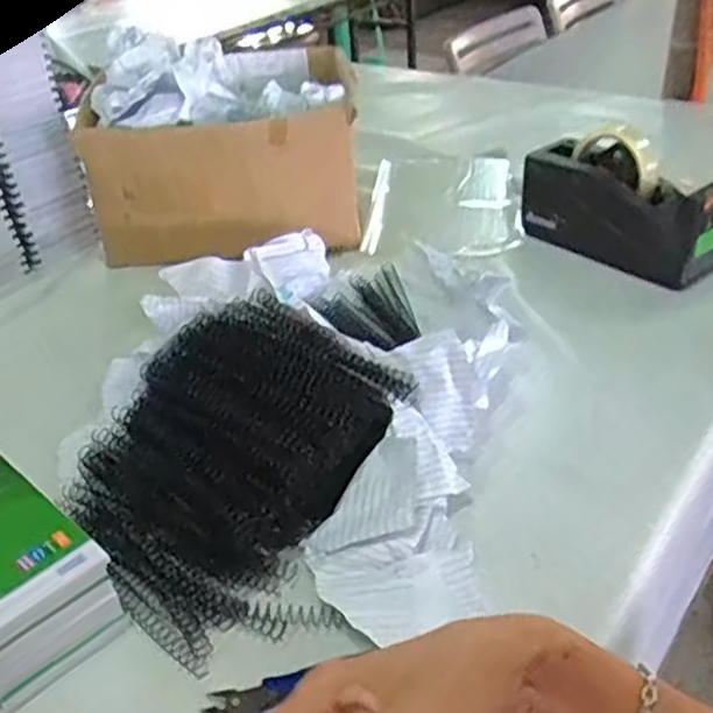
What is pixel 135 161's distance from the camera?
0.752 metres

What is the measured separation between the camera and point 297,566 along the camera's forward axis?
48.3 centimetres

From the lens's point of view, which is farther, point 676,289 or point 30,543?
point 676,289

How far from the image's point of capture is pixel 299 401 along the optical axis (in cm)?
51.0

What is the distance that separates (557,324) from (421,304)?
0.129m

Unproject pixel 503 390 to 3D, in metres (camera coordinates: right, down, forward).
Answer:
(0.121, 0.028, 0.621)

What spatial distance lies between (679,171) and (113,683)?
1035 millimetres

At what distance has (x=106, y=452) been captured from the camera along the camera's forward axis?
0.540 m

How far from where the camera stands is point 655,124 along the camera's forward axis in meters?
1.137

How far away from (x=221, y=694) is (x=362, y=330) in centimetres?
35.8

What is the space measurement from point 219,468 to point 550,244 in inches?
18.19

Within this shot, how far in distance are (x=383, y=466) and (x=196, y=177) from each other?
396mm

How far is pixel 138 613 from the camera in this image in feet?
1.511

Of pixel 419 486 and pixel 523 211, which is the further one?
pixel 523 211

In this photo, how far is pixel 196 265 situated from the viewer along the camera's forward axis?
0.668 metres

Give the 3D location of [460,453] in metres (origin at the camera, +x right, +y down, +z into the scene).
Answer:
(0.076, 0.071, 0.551)

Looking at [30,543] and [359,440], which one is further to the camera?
[359,440]

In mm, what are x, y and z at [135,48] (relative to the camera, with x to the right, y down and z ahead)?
(-239, -334, 822)

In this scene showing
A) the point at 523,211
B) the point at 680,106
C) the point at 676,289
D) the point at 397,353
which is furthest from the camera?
the point at 680,106

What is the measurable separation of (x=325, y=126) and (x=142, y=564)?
44.9cm

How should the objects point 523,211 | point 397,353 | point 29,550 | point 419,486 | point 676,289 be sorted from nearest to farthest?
1. point 29,550
2. point 419,486
3. point 397,353
4. point 676,289
5. point 523,211

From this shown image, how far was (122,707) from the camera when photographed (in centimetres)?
42.0

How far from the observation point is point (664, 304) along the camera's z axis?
0.709 meters
